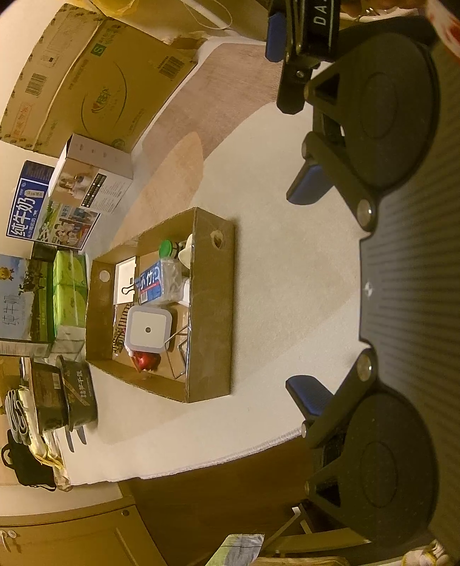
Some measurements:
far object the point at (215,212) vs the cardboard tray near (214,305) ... point at (215,212)
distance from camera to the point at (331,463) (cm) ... 7
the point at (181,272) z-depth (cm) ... 35
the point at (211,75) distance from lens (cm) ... 42
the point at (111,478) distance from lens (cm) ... 52
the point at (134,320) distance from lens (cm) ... 35
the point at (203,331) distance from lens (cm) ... 27
